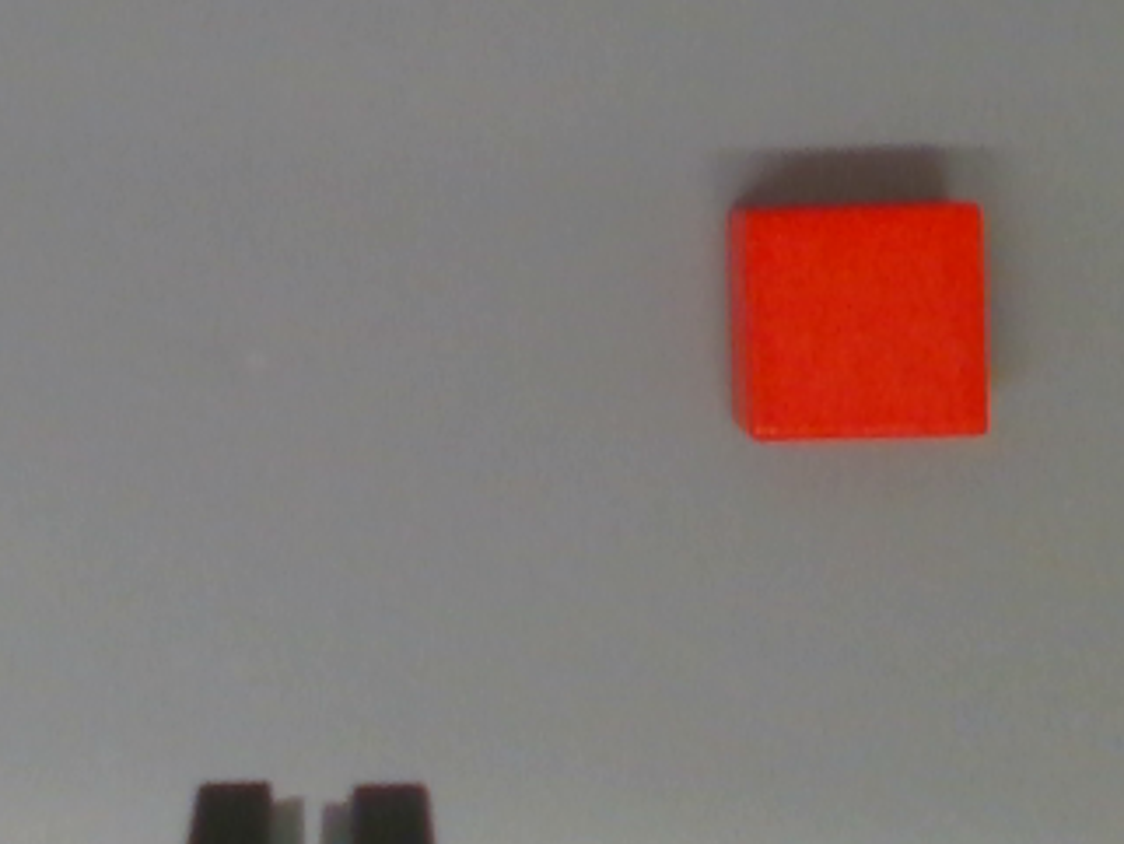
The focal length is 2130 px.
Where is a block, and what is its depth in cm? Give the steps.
Location: (863, 320)
Endpoints: (732, 325), (987, 319)
Span in the image = √((987 - 732)² + (325 - 319)²) = 255 px
True span ≈ 4.8 cm
Distance from the camera = focal length · true span / span in the image = 2130 · 4.8 / 255 = 40.1 cm
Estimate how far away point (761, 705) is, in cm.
42.5
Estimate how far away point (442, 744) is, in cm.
42.5
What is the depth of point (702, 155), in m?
0.428
